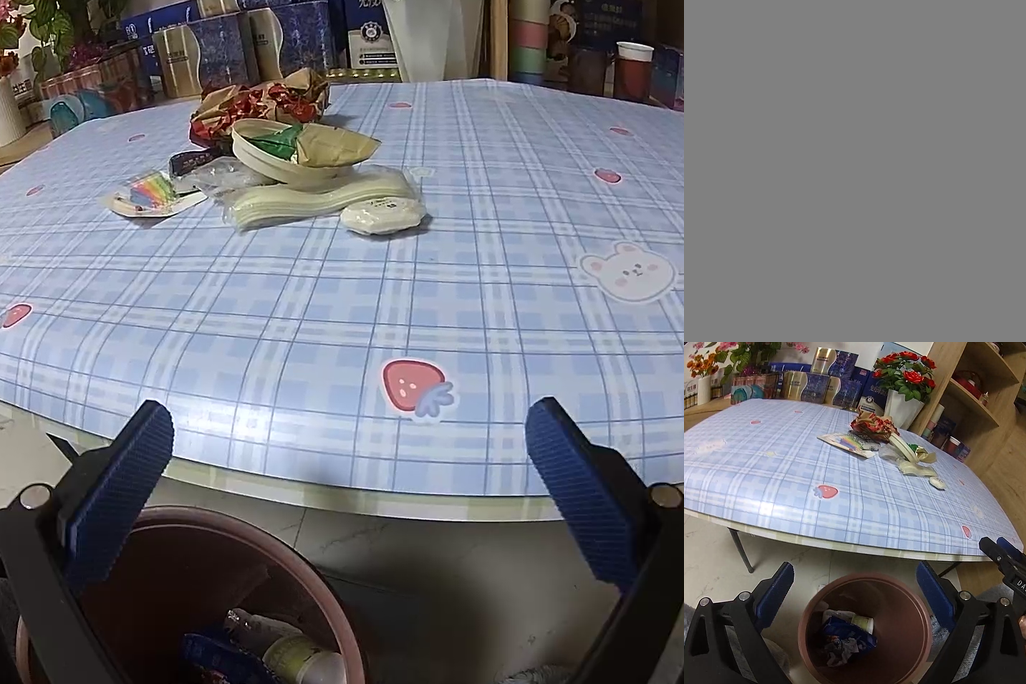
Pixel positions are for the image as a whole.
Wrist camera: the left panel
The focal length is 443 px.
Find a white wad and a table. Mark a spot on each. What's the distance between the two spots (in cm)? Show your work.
White wad: pixel (383, 216), depth ≈ 25.3 cm
Table: pixel (494, 289), depth ≈ 21.5 cm
Difference across the image ≈ 6.8 cm
Depth difference = 25.3 - 21.5 = 3.8 cm
Total distance = sqrt(difference across the image^2 + depth difference^2) = sqrt(6.8^2 + 3.8^2) = 7.8 cm
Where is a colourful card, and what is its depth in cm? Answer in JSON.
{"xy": [147, 198], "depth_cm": 33.1}
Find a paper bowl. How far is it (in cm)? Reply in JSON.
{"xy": [279, 157], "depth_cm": 29.2}
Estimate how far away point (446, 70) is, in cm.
61.3
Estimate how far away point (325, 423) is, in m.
0.167
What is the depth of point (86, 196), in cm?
37.8
